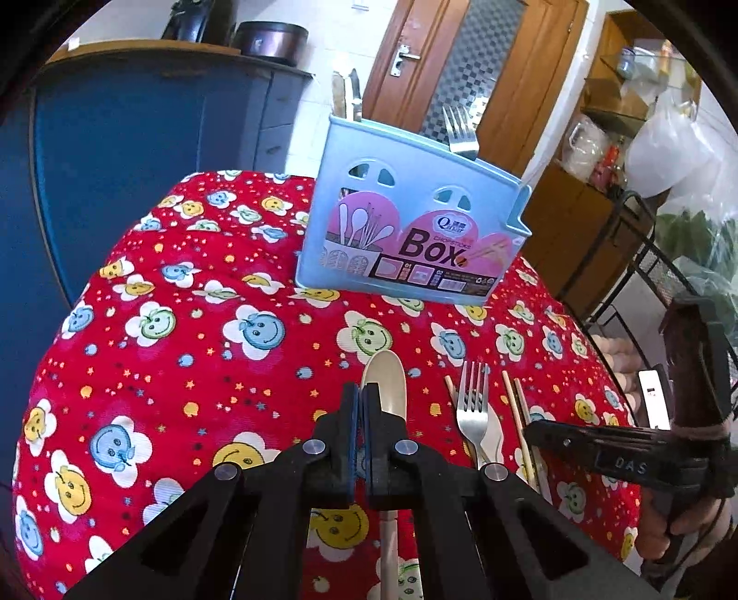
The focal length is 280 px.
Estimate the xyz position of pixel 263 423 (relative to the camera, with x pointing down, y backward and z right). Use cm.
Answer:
(5.8, -14.1, -5.4)

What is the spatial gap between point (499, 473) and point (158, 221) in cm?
36.0

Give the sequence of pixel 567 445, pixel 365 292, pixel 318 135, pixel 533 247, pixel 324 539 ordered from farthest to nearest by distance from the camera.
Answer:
pixel 318 135 → pixel 533 247 → pixel 365 292 → pixel 567 445 → pixel 324 539

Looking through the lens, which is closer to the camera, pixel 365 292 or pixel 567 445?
pixel 567 445

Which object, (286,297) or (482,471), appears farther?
(286,297)

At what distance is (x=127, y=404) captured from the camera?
0.374 ft

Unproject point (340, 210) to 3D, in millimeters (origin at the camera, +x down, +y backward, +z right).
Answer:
(-74, -188, -16)

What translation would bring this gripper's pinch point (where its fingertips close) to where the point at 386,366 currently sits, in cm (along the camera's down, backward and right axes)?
(-1.1, -0.2, 1.1)

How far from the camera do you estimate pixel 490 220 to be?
0.20 meters

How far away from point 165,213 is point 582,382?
0.51m

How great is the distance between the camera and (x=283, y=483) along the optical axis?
0.207ft

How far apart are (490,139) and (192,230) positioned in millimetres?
1395

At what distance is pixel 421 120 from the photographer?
1095 millimetres

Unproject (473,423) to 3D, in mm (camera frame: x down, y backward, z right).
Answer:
(71, -171, 73)

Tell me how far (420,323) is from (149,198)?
626 mm

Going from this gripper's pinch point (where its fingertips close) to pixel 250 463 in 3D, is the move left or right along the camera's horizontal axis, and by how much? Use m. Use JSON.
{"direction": "left", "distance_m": 0.057}

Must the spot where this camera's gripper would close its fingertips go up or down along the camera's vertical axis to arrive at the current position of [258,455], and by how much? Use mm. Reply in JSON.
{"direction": "down", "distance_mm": 37}

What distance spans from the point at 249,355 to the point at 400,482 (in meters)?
0.12

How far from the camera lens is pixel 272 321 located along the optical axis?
18.1 cm

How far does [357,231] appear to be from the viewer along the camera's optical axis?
200mm

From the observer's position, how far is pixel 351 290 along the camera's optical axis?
0.779 feet

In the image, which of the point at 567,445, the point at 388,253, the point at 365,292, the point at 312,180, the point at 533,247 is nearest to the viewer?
the point at 567,445

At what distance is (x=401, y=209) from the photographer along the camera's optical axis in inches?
7.38

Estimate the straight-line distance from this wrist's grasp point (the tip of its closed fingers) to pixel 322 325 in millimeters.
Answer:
73

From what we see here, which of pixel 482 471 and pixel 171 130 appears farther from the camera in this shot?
pixel 171 130

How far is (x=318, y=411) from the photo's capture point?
156 mm

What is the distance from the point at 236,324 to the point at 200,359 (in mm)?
33
